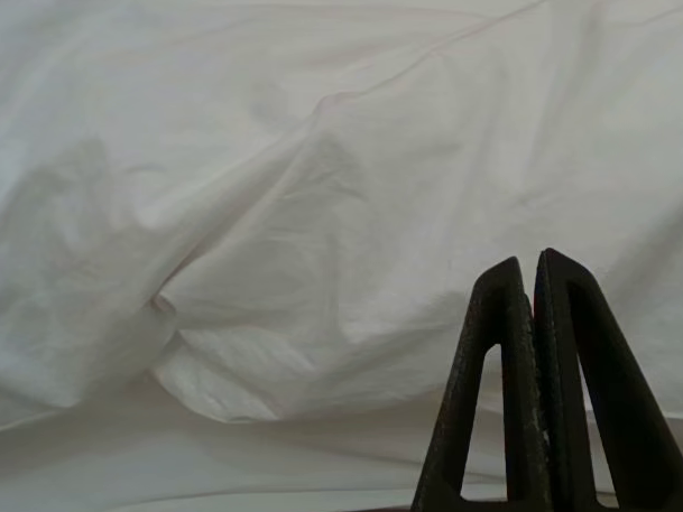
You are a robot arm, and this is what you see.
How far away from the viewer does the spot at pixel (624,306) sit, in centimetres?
The spot at pixel (624,306) sits 33.8 centimetres from the camera.
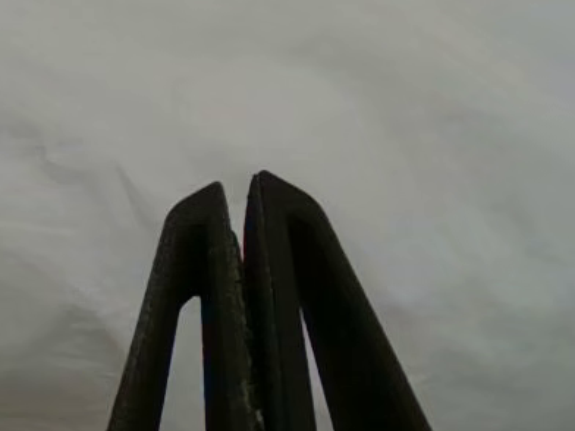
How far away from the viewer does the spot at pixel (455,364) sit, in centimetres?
The spot at pixel (455,364) sits 36.7 centimetres from the camera.
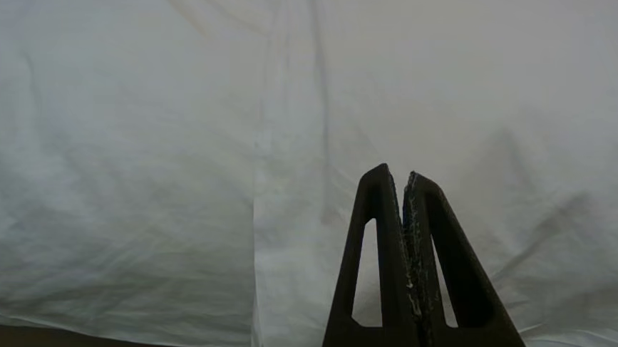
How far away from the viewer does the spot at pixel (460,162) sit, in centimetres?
The spot at pixel (460,162) sits 31.3 centimetres from the camera.
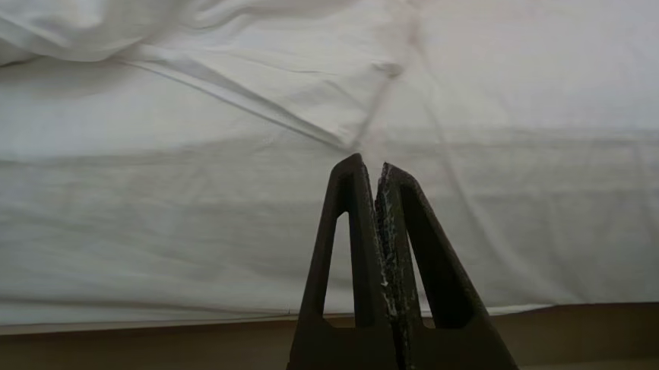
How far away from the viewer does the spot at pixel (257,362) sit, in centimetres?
The spot at pixel (257,362) sits 81.0 centimetres from the camera.
